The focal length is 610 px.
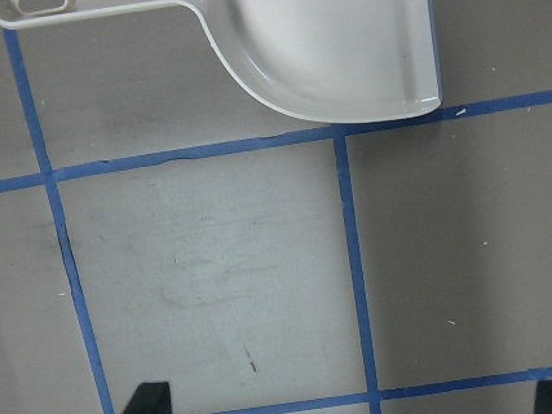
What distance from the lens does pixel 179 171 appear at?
0.50 m

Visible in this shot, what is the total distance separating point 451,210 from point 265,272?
0.16m

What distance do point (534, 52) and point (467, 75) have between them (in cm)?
5.4

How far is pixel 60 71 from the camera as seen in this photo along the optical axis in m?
0.49

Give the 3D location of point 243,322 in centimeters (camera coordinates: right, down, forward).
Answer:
(-2.8, 10.0, 52.2)

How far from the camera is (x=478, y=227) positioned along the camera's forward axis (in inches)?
19.37

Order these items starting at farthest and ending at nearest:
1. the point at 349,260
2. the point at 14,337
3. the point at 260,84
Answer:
the point at 14,337 > the point at 349,260 > the point at 260,84

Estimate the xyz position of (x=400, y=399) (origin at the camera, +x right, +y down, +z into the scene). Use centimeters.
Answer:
(11.1, 17.2, 52.8)

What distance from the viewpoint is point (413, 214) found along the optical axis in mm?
494

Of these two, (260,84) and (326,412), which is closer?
(260,84)

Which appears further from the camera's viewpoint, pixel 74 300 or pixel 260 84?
pixel 74 300

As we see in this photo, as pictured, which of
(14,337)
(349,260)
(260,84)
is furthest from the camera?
(14,337)

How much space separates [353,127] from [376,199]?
0.203 ft

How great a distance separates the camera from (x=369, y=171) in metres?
0.49

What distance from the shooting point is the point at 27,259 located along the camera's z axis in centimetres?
52.3

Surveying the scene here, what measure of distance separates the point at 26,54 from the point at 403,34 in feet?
0.96

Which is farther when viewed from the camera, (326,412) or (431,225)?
(326,412)

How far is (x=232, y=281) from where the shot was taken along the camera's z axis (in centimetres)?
51.5

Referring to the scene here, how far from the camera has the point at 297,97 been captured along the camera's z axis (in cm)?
47.1

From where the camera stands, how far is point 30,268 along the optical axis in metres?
0.53

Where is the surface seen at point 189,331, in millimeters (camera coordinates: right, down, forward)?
(-75, 109, 527)

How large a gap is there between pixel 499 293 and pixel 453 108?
0.16m

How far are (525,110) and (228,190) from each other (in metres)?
0.25
